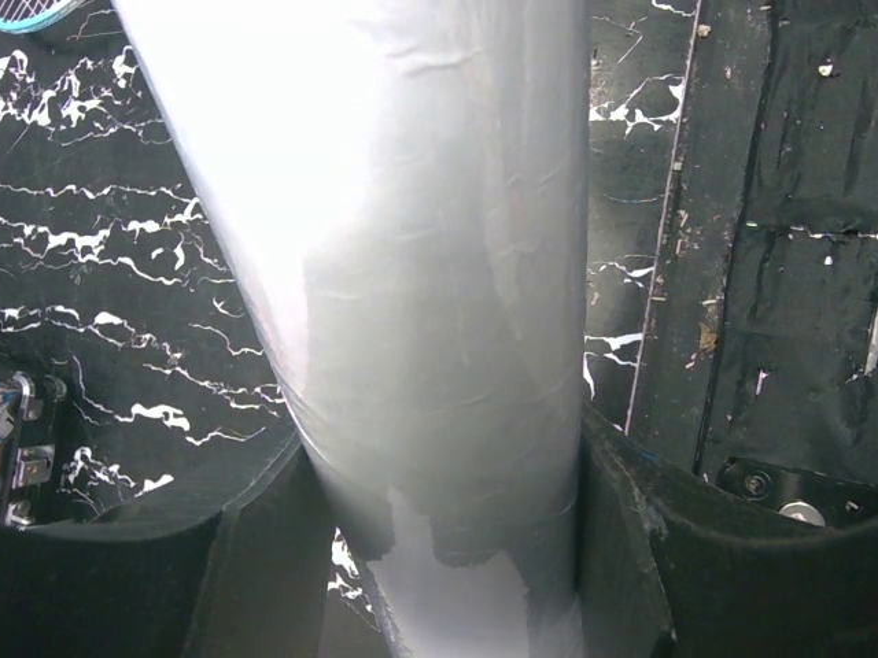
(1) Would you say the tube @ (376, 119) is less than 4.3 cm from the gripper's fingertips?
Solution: no
